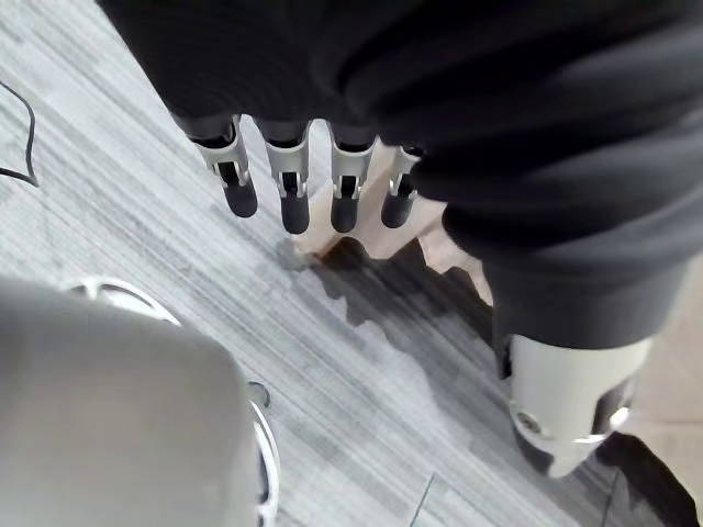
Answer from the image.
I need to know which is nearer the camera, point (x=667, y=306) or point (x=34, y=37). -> Point (x=667, y=306)
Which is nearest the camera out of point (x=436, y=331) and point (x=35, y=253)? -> Point (x=35, y=253)
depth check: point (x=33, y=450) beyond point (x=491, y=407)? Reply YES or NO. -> NO
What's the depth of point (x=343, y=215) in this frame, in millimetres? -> 186 mm
